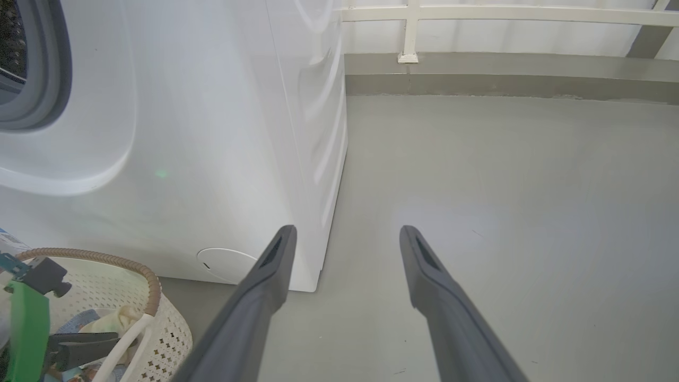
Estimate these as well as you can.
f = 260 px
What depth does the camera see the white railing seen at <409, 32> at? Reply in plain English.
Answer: Approximately 80.0 cm.
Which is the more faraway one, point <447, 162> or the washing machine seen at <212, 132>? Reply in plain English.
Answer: Point <447, 162> is further away.
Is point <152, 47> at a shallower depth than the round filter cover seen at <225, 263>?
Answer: yes
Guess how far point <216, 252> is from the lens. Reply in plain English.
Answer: It's roughly 31.8 cm from the lens.
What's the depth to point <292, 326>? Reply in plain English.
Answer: That's 36.4 cm.
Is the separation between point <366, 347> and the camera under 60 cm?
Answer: yes
